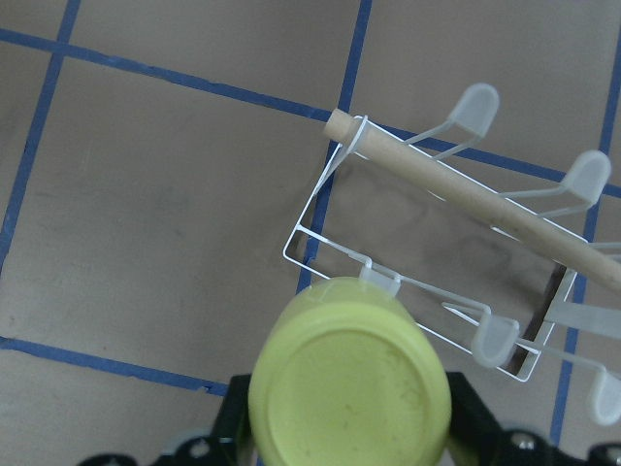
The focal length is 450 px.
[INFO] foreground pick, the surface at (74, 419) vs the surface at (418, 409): the surface at (418, 409)
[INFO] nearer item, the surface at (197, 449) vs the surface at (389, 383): the surface at (197, 449)
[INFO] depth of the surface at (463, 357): 37.8 centimeters
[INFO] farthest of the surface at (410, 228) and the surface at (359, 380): the surface at (410, 228)
